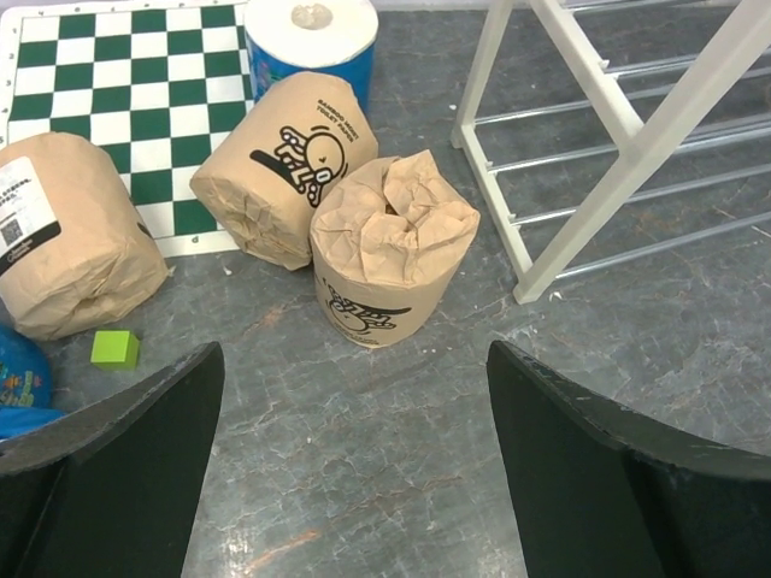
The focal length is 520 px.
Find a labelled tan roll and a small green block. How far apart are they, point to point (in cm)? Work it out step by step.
Labelled tan roll: at (302, 141), depth ≈ 37.4 cm
Small green block: at (115, 346), depth ≈ 38.5 cm
Offset in the image plane ≈ 20.4 cm
Depth offset = 38.5 - 37.4 = 1.1 cm
Distance = √(offset in the image plane² + depth offset²) = √(20.4² + 1.1²) = 20.4 cm
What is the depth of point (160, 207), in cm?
46.4
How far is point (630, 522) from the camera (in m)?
0.072
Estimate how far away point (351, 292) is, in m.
0.342
